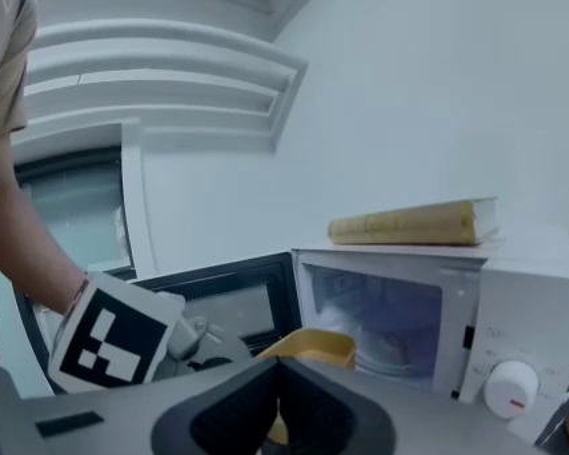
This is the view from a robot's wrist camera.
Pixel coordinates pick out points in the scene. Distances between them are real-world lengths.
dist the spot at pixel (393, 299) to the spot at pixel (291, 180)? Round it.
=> roughly 105cm
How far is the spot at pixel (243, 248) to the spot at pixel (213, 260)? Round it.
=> roughly 21cm
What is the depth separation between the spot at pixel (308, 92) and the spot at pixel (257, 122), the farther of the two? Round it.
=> roughly 34cm
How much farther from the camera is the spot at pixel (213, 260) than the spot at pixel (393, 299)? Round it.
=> roughly 74cm
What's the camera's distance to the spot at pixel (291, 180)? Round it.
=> roughly 137cm
